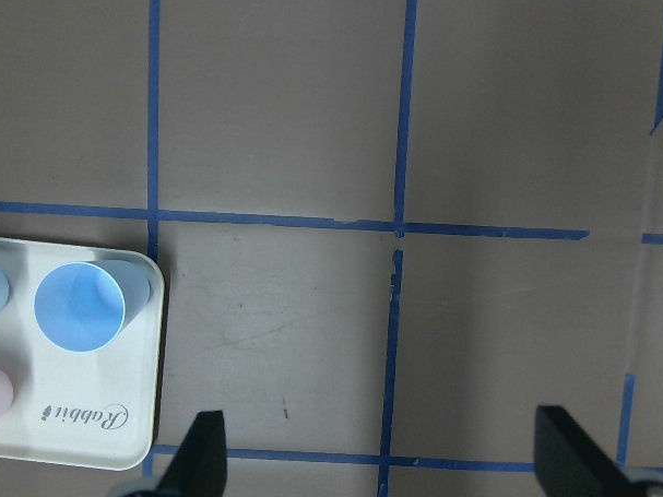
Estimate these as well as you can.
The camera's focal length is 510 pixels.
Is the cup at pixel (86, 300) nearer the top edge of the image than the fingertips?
yes
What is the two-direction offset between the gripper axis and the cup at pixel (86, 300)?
left by 0.252 metres, then down by 0.039 metres
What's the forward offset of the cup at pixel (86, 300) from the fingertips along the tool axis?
~0.313 metres
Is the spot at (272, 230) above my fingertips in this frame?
yes
